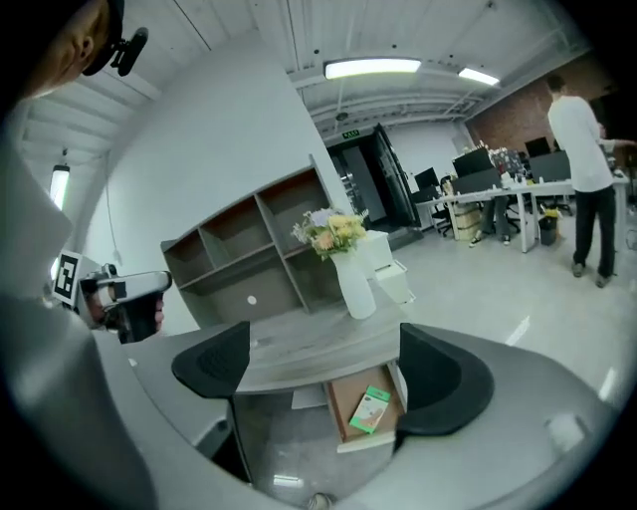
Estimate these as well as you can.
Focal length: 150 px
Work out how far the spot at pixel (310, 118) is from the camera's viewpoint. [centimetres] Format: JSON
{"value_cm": 57.5}
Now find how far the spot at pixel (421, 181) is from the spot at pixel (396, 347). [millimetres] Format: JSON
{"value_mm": 3188}
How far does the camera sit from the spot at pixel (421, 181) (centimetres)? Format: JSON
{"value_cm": 242.1}
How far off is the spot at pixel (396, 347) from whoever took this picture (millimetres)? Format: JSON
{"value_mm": 296}
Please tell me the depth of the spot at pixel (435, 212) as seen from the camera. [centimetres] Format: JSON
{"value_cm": 258.8}
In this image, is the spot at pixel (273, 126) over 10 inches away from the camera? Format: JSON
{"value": true}
